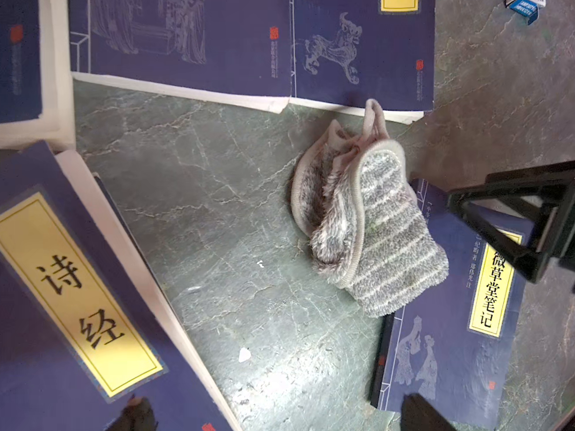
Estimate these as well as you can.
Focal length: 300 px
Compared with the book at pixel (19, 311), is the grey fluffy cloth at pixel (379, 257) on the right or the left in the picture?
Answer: right
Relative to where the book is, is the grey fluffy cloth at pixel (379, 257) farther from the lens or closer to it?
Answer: farther
